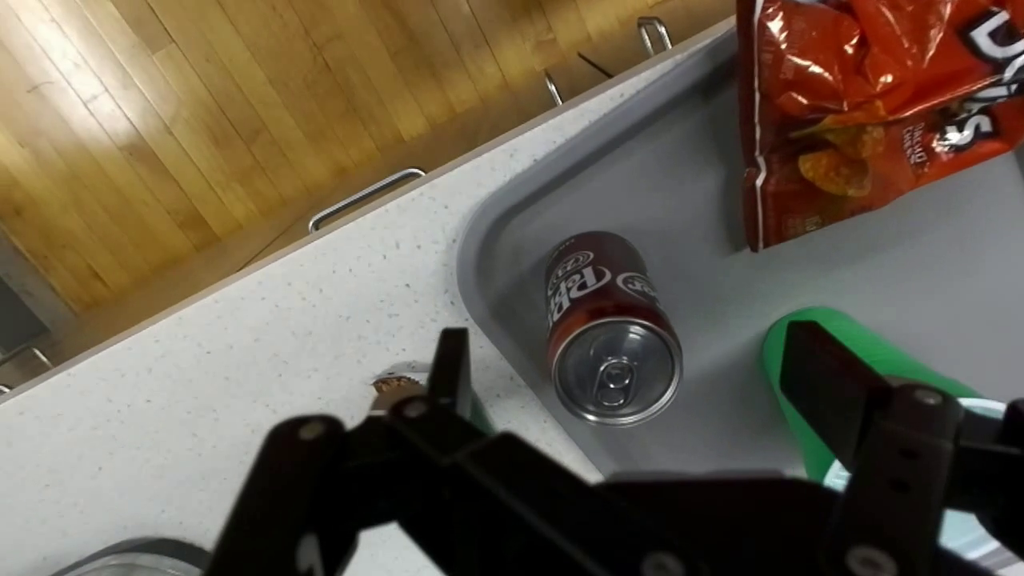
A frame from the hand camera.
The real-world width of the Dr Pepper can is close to 2.0 inches.
